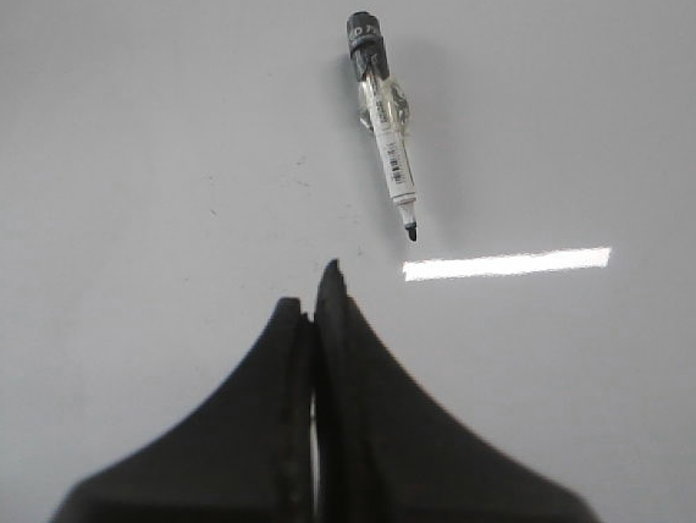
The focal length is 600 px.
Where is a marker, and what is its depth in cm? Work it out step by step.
Location: (384, 102)
Edge pixels: (367, 13), (405, 227)
Size in the image = sqrt((405 - 367)**2 + (227 - 13)**2) = 217 px
Actual size ~ 12.6 cm
Depth = focal length * actual size / size in the image = 600 * 12.6 / 217 = 34.8 cm
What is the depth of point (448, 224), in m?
0.351
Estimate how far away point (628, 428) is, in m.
0.324
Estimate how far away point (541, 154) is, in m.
0.355
